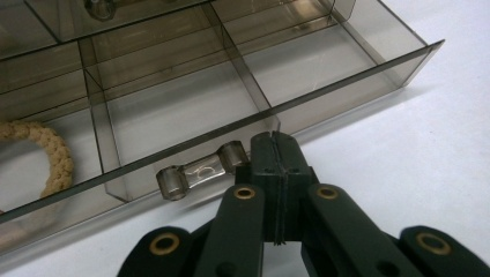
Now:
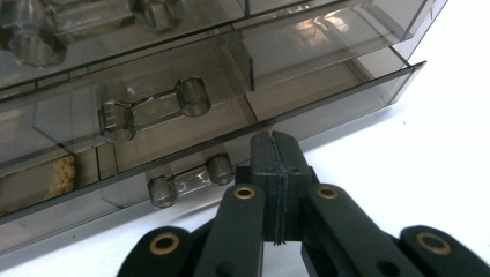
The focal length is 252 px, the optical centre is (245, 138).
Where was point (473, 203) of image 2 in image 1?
[419, 103]
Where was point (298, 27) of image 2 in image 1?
out of view
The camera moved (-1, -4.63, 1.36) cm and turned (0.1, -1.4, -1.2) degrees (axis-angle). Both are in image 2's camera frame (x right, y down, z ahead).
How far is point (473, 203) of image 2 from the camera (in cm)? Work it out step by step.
In image 1: (419, 103)
Lens distortion: small
Without the rotation = (419, 103) rotated by (-0.1, 1.4, 1.2) degrees = (429, 107)
Disparity in y = 107 - 203 = -96 px
Pixels from centre = 107 - 138 = -31 px
Depth = (focal length * move down - pixels from centre * move ahead) / disparity = (252 * (-4.63) - (-31) * 1.36) / (-96) = (-1166.76 - (-42.16)) / (-96) = -1124.6 / (-96) = 11.7 cm
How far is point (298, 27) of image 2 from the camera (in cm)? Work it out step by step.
In image 1: out of view, so can't triangulate
Estimated depth: about 8.2 cm
